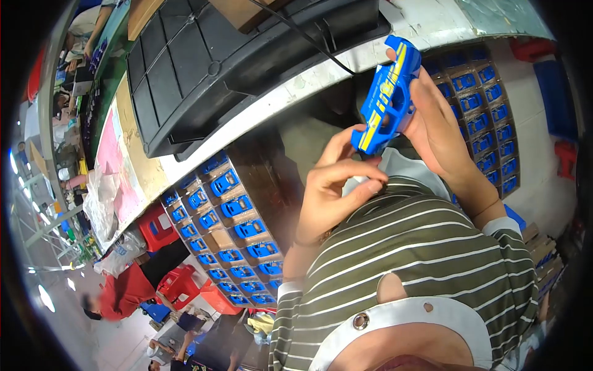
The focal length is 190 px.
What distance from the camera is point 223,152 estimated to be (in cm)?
48.4

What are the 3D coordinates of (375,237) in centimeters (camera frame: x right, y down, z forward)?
(8.9, 6.9, 20.8)

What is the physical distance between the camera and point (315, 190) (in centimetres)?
20.5

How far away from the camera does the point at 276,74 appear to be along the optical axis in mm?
245

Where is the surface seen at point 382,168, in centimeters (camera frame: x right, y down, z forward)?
(17.3, -2.6, 38.1)

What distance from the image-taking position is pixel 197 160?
0.335m

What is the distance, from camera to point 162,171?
380 mm

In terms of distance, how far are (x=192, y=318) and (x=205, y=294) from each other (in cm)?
196.4

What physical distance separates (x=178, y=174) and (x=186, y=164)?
1.86 inches

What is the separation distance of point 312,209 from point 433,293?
160 mm

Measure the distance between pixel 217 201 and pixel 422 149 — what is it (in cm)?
56.9

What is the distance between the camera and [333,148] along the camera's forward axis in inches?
8.34

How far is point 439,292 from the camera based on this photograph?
0.116 metres

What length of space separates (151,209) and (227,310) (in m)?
1.191

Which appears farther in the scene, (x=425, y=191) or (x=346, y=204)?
(x=425, y=191)

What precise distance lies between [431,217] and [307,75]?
0.799 ft

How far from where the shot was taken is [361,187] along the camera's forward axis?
0.614 feet

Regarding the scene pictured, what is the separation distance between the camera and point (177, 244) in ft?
4.257

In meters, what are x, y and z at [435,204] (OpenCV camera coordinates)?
(0.161, 0.029, 0.186)
